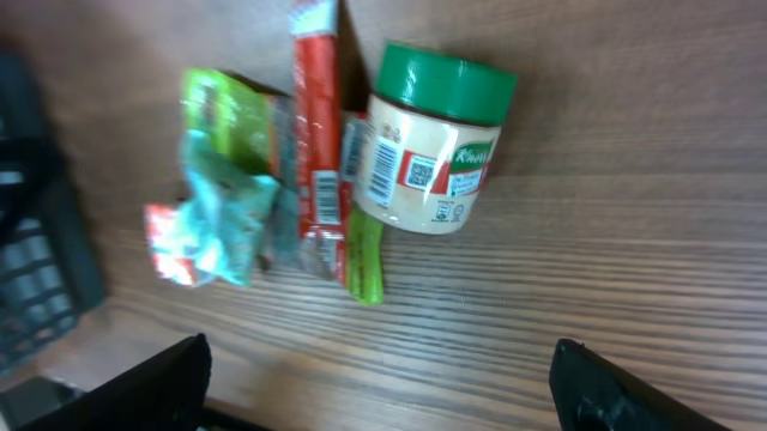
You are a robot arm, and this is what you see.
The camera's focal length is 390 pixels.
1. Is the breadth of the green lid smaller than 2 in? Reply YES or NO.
YES
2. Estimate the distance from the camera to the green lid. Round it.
6 in
